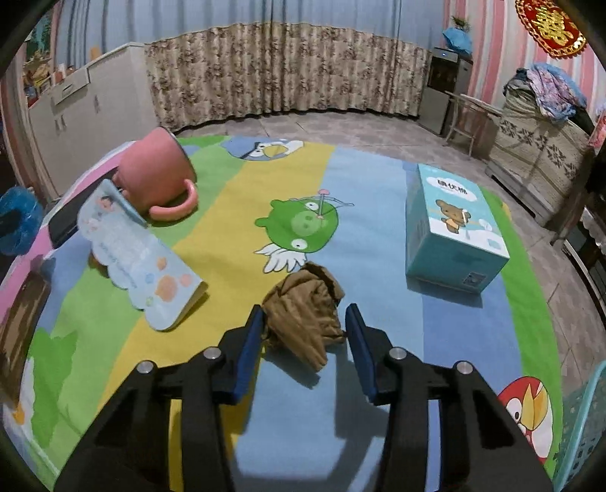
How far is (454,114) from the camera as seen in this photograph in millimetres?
1695

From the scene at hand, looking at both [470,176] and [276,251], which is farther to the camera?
[470,176]

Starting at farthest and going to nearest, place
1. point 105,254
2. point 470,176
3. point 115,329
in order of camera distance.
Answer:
point 470,176, point 105,254, point 115,329

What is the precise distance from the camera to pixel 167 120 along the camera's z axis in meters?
1.57

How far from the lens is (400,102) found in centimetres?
211.7

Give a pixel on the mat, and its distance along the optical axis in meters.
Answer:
(360, 212), 0.208 meters

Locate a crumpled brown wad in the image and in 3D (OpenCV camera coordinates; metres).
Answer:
[307, 318], at (0.002, 0.033, 0.108)

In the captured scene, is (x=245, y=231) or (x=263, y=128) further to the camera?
(x=263, y=128)

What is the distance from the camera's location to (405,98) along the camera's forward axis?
81.81 inches

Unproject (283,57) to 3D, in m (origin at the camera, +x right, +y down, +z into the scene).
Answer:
(-0.182, -1.688, 1.546)

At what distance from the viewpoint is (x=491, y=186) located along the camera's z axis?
1.33m

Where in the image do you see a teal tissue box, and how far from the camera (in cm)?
(451, 231), 13.3 cm

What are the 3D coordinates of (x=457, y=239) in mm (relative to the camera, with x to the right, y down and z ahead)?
(100, -6, 128)

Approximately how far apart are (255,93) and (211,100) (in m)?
0.40

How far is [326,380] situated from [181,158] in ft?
0.69

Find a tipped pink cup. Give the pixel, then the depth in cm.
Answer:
[159, 174], 17.5 cm

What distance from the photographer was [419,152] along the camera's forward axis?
1.55m

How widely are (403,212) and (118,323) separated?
0.27 metres

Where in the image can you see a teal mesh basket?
[583,424]

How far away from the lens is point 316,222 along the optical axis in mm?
196

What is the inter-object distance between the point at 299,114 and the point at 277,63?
1.914 feet

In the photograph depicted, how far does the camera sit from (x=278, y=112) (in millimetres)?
2070
